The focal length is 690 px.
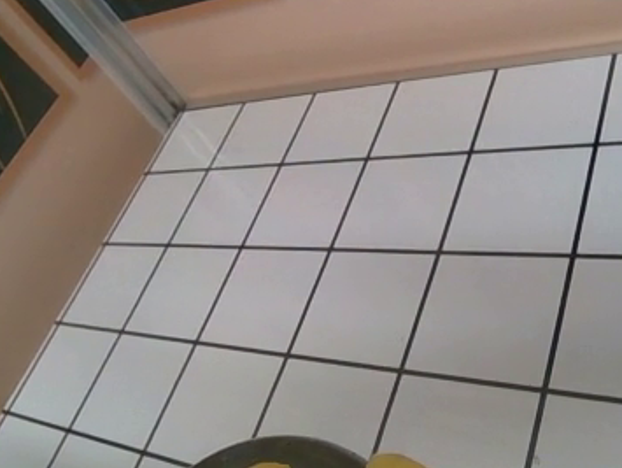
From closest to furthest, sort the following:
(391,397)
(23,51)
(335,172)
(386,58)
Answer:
(391,397) < (335,172) < (386,58) < (23,51)

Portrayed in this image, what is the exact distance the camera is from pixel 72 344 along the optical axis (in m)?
0.68

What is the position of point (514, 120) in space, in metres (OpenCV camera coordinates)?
(0.168, -0.094, 0.572)

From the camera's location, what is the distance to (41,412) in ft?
2.10

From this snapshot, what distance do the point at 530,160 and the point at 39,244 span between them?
20.91 inches

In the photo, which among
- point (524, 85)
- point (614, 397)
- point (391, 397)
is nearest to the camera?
point (614, 397)

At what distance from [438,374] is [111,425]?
29.3cm

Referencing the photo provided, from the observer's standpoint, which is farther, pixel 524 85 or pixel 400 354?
pixel 524 85

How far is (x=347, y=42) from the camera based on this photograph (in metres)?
0.71

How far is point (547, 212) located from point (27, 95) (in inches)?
22.46

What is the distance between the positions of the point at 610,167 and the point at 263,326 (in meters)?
0.29

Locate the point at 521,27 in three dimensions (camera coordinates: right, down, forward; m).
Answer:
(0.186, -0.183, 0.614)

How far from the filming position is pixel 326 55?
2.423ft

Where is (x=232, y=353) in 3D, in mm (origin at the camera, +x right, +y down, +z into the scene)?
(-65, 98, 567)

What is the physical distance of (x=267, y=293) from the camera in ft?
1.94

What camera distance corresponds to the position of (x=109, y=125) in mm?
852

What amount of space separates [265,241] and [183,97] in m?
0.34

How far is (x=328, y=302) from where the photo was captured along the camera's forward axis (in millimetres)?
550

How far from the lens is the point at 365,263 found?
21.89 inches

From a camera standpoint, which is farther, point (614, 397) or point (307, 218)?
point (307, 218)

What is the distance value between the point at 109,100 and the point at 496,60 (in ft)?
1.55

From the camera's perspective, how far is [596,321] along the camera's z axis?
1.416 ft

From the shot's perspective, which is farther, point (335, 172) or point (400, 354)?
point (335, 172)
